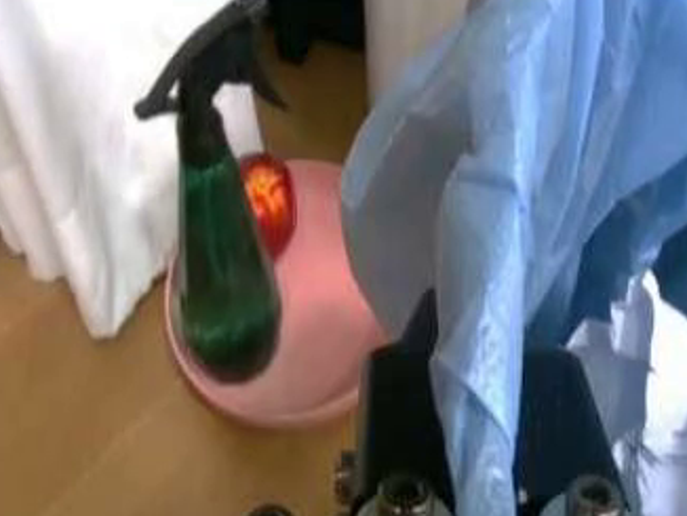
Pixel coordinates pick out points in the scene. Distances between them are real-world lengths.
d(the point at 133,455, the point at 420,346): 46.2 centimeters
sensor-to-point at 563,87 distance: 12.0 centimeters
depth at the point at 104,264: 55.9 centimeters
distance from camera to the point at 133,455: 54.2 centimeters
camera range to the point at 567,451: 10.6 centimeters
